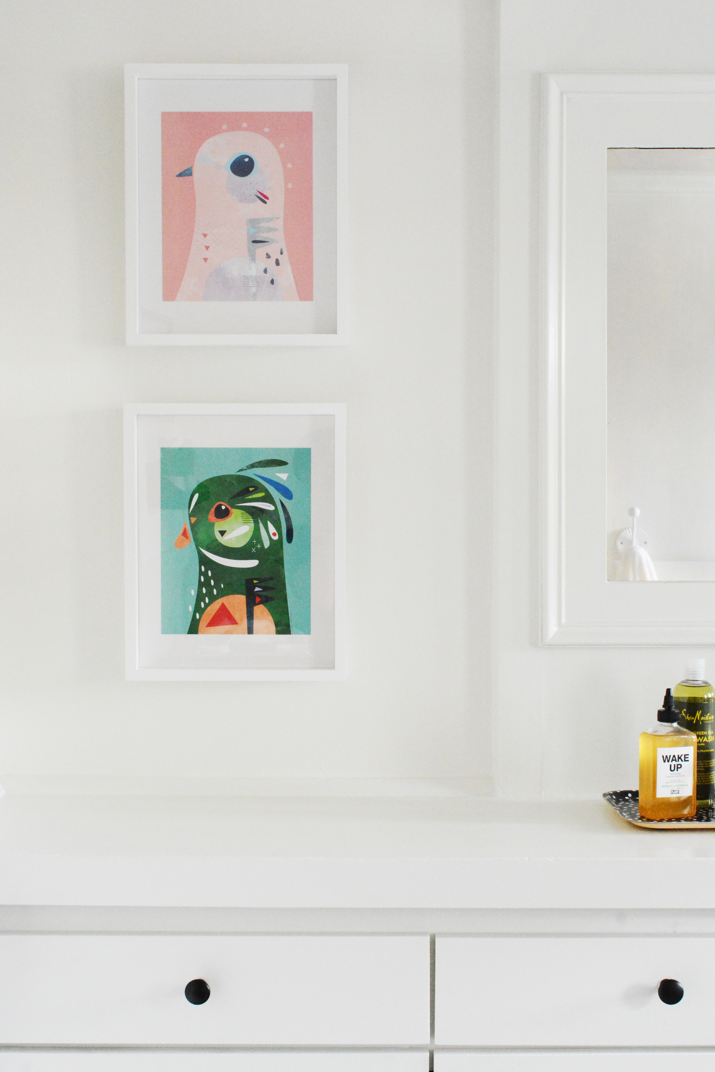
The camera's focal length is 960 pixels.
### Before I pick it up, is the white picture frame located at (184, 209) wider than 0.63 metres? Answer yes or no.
no

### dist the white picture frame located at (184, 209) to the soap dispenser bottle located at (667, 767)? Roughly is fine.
1.0 metres

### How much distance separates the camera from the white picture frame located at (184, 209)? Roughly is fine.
1.3 metres

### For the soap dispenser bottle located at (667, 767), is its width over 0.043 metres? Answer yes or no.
yes

